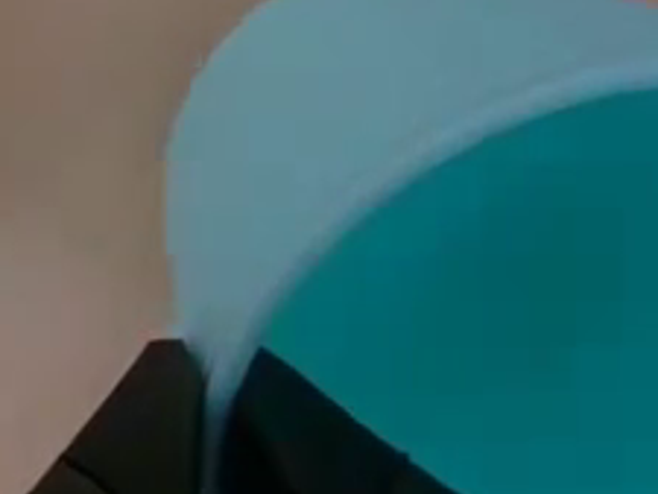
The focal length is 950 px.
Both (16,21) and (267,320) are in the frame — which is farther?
(16,21)

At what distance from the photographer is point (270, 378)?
0.307 feet

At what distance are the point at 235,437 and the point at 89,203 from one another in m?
0.102

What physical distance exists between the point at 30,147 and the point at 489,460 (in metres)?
0.095

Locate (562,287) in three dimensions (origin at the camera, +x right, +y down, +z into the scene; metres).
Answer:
(0.037, 0.007, 0.167)

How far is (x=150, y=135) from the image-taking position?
17.9 centimetres

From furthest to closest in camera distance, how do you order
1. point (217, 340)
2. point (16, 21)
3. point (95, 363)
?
point (95, 363) > point (16, 21) > point (217, 340)

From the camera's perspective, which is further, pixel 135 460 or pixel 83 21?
pixel 83 21

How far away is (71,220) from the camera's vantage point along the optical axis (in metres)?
0.176

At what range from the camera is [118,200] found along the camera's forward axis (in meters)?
0.179

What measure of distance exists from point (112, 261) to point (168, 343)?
0.084 m

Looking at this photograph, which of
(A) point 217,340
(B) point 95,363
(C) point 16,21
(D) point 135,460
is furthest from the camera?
(B) point 95,363

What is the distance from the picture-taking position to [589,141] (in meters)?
0.159

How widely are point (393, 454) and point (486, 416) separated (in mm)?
88

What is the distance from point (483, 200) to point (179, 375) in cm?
8.8

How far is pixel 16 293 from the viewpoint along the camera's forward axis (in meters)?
0.174

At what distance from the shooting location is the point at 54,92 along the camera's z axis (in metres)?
0.168

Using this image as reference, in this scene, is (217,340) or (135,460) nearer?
(135,460)

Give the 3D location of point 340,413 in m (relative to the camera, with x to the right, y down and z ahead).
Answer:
(0.001, 0.015, 0.087)

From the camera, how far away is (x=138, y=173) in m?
0.180

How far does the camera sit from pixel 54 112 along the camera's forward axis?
0.169m

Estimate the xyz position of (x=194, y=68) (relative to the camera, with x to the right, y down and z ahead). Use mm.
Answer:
(-26, -34, 179)

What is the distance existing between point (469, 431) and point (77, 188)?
8.1 cm
